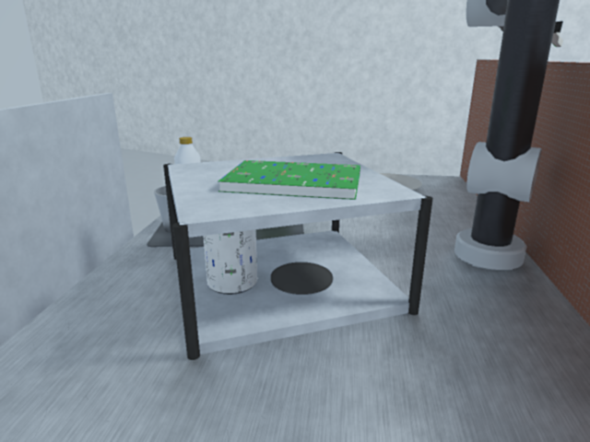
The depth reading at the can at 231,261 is 582 mm.
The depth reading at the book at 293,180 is 550 mm.
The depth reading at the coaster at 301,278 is 640 mm.
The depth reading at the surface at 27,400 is 439 mm.
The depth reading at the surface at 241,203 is 506 mm.
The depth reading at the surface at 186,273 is 457 mm.
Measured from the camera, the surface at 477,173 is 679 mm away.
